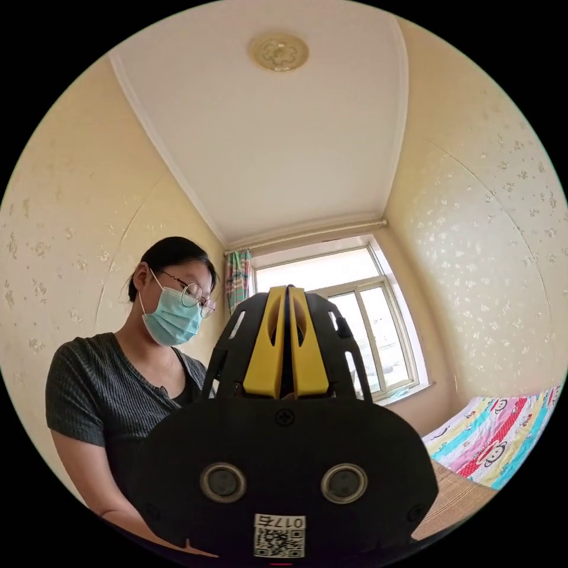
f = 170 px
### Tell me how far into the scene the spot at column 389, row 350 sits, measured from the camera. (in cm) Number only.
175.9

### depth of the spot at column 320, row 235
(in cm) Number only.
235.5

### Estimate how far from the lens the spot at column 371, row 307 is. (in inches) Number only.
81.4

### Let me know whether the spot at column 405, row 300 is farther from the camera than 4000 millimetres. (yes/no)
No.

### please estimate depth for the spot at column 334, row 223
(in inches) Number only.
94.7

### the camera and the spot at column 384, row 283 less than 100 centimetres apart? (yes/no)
No.

